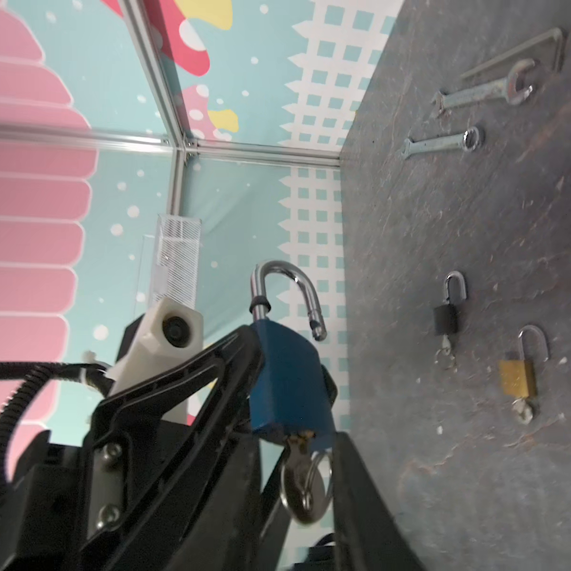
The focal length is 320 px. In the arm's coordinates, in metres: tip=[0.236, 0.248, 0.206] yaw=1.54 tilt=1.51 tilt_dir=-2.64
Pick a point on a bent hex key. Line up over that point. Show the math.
Bent hex key: pixel (511, 54)
Where the gripper would land: (294, 456)
Error right in the image ≈ -0.003 m
Error up in the image ≈ 0.276 m
Image right, in the arm's axes = (cos(yaw), sin(yaw)) = (cos(1.54), sin(1.54)) = (0.031, 1.000)
Image up, in the arm's axes = (-sin(yaw), cos(yaw)) = (-1.000, 0.031)
Move = error right * image right + error up * image up = -0.003 * (0.031, 1.000) + 0.276 * (-1.000, 0.031) = (-0.276, 0.006) m
Goal = tip + move = (0.236, 0.248) + (-0.276, 0.006) = (-0.040, 0.254) m
Distance to move = sqrt((-0.276)^2 + 0.006^2) = 0.276 m
Lined up before moving (within 0.02 m)? 0.276 >= 0.02, so no
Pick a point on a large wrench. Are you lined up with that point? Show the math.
Large wrench: pixel (486, 92)
Where the gripper would land: (294, 456)
Error right in the image ≈ -0.032 m (measured in the arm's xy plane; from this camera angle, the point appears right of the landing spot)
Error up in the image ≈ 0.274 m
Image right, in the arm's axes = (cos(yaw), sin(yaw)) = (cos(1.54), sin(1.54)) = (0.031, 1.000)
Image up, in the arm's axes = (-sin(yaw), cos(yaw)) = (-1.000, 0.031)
Move = error right * image right + error up * image up = -0.032 * (0.031, 1.000) + 0.274 * (-1.000, 0.031) = (-0.275, -0.024) m
Goal = tip + move = (0.236, 0.248) + (-0.275, -0.024) = (-0.039, 0.224) m
Distance to move = sqrt((-0.275)^2 + (-0.024)^2) = 0.276 m
Lined up (within 0.02 m)? 0.276 >= 0.02, so no
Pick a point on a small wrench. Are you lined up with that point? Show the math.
Small wrench: pixel (441, 141)
Where the gripper would land: (294, 456)
Error right in the image ≈ -0.096 m (measured in the arm's xy plane; from this camera angle, the point appears right of the landing spot)
Error up in the image ≈ 0.295 m
Image right, in the arm's axes = (cos(yaw), sin(yaw)) = (cos(1.54), sin(1.54)) = (0.031, 1.000)
Image up, in the arm's axes = (-sin(yaw), cos(yaw)) = (-1.000, 0.031)
Move = error right * image right + error up * image up = -0.096 * (0.031, 1.000) + 0.295 * (-1.000, 0.031) = (-0.298, -0.087) m
Goal = tip + move = (0.236, 0.248) + (-0.298, -0.087) = (-0.062, 0.161) m
Distance to move = sqrt((-0.298)^2 + (-0.087)^2) = 0.310 m
Lined up (within 0.02 m)? 0.310 >= 0.02, so no
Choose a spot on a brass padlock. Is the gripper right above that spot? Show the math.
Brass padlock: pixel (517, 379)
Where the gripper would land: (294, 456)
Error right in the image ≈ -0.115 m (measured in the arm's xy plane; from this camera angle, the point appears right of the landing spot)
Error up in the image ≈ 0.057 m
Image right, in the arm's axes = (cos(yaw), sin(yaw)) = (cos(1.54), sin(1.54)) = (0.031, 1.000)
Image up, in the arm's axes = (-sin(yaw), cos(yaw)) = (-1.000, 0.031)
Move = error right * image right + error up * image up = -0.115 * (0.031, 1.000) + 0.057 * (-1.000, 0.031) = (-0.061, -0.113) m
Goal = tip + move = (0.236, 0.248) + (-0.061, -0.113) = (0.175, 0.135) m
Distance to move = sqrt((-0.061)^2 + (-0.113)^2) = 0.128 m
Lined up (within 0.02 m)? 0.128 >= 0.02, so no
